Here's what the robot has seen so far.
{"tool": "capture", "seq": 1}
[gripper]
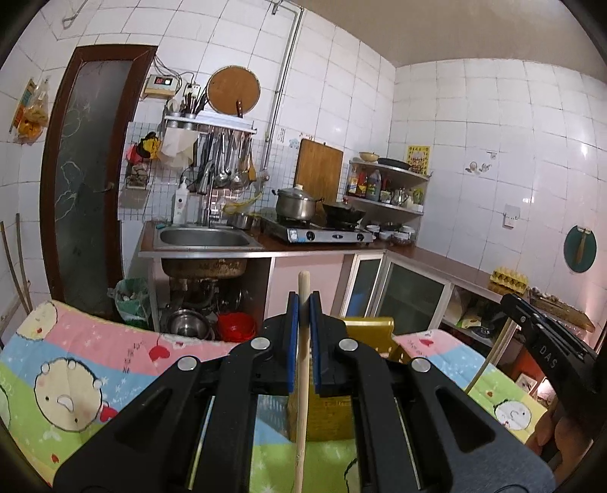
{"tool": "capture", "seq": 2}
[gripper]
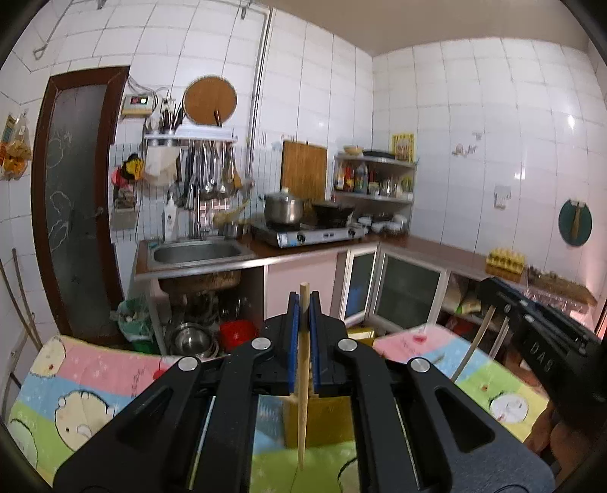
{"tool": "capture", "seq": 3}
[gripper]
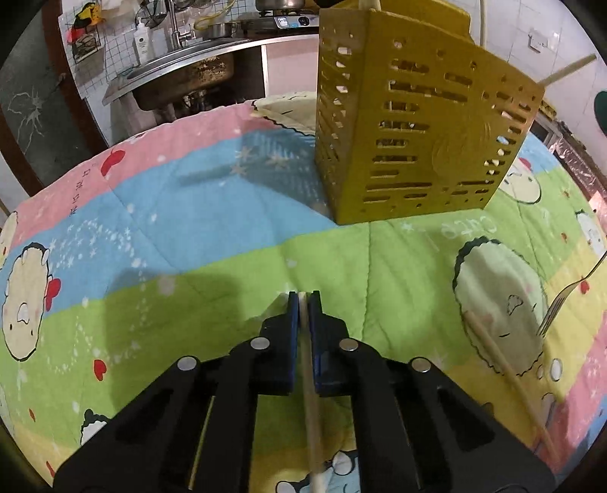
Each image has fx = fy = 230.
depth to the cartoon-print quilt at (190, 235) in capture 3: 14 cm.
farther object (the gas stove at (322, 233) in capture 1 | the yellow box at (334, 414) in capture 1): The gas stove.
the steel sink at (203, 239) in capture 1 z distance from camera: 109 cm.
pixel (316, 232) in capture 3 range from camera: 15 cm.
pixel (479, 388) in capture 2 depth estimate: 30 cm.
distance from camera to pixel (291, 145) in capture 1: 162 cm.
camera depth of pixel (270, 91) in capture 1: 140 cm.
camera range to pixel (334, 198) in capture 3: 15 cm.
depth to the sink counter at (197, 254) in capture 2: 108 cm.
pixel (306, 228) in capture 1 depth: 133 cm.
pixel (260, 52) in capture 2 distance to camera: 131 cm.
